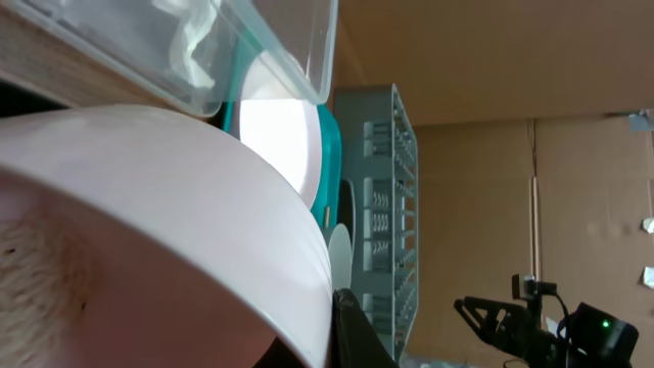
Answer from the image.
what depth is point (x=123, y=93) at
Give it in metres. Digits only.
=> 0.199
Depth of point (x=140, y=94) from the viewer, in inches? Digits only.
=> 8.3
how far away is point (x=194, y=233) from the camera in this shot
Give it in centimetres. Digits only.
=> 5.6
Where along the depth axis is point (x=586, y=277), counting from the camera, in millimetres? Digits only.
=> 937
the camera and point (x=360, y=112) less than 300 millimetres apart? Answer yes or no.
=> no
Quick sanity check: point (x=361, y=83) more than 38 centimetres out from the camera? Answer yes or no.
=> yes
